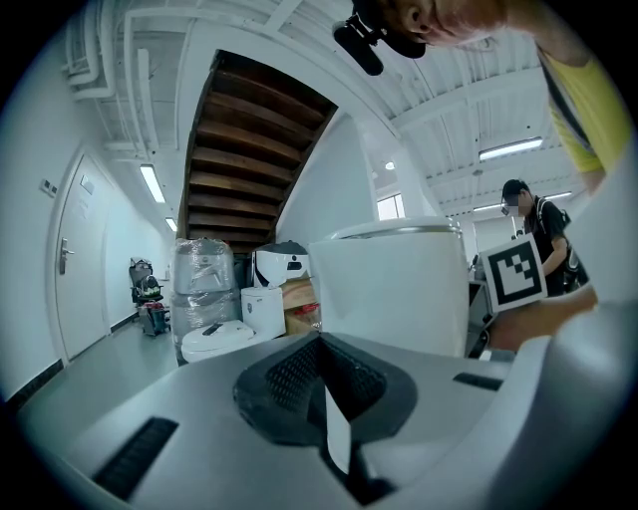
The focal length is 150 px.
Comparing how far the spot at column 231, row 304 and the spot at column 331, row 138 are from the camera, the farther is the spot at column 331, row 138.
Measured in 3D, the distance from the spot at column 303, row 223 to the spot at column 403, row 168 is five feet.
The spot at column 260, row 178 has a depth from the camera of six feet.
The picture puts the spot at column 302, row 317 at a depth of four feet.
